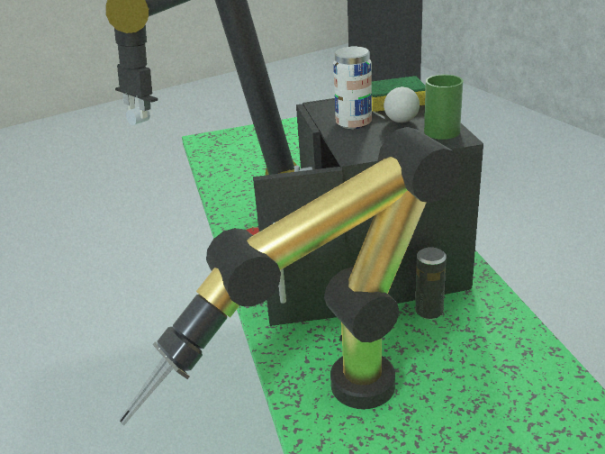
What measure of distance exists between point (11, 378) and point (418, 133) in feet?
6.23

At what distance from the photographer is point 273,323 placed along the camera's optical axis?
1.31 m

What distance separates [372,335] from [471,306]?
354 millimetres

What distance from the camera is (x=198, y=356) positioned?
96.2cm

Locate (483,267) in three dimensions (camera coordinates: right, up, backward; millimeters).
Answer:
(376, -85, -1438)

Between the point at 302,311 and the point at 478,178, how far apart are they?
1.339 feet

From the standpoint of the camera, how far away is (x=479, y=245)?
2.86m

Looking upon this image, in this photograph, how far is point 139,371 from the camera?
234.2 centimetres

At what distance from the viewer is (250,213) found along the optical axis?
1.69 meters

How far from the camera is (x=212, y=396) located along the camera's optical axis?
2221 millimetres

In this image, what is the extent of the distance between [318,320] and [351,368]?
224mm

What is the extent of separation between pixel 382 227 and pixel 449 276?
394 millimetres

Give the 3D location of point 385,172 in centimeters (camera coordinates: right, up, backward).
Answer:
(11.8, 7.7, -97.5)

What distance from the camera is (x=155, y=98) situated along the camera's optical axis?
142.6 centimetres

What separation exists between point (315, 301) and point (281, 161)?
39.8cm

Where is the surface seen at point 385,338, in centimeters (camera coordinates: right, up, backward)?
(15.3, -20.5, -127.1)

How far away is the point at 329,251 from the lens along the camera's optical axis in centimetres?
124.6

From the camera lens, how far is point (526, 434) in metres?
1.06
